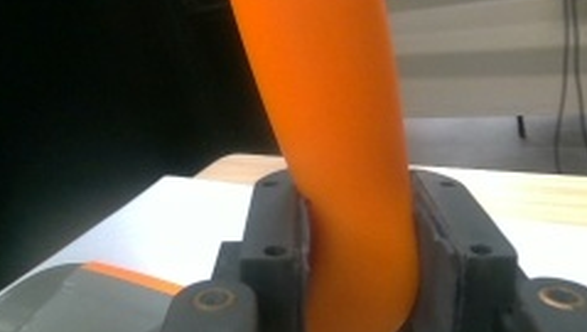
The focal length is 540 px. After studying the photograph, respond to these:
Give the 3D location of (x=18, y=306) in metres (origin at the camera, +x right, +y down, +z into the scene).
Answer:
(-0.232, 0.119, 0.452)

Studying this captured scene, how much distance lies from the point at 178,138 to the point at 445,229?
1.56 metres

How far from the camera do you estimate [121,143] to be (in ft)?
4.77

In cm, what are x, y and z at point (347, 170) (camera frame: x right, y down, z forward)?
(0.9, 0.1, 8.7)

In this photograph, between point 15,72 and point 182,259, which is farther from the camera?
point 15,72

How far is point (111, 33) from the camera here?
4.691 feet

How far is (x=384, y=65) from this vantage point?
87 millimetres

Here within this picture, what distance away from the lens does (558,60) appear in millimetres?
1325

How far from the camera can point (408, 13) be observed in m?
1.50

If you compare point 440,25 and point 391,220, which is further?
point 440,25

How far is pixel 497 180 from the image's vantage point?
0.48 metres

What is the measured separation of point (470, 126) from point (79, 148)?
1363 millimetres

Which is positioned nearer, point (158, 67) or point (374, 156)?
point (374, 156)

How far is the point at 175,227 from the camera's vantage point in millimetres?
539

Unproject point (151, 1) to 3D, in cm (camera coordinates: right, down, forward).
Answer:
(-38.9, -45.1, 148.4)

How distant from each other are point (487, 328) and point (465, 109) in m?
1.54

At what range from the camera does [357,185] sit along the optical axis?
0.09m

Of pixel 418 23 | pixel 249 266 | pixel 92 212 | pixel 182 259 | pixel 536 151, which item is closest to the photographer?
pixel 249 266

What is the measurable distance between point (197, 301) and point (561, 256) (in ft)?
1.10

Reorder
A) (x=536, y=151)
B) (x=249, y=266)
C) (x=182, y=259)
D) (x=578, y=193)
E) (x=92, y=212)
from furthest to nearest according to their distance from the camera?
(x=536, y=151) → (x=92, y=212) → (x=182, y=259) → (x=578, y=193) → (x=249, y=266)

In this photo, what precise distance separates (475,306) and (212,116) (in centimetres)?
149.5

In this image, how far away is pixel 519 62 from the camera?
4.537ft

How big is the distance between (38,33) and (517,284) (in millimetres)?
1405
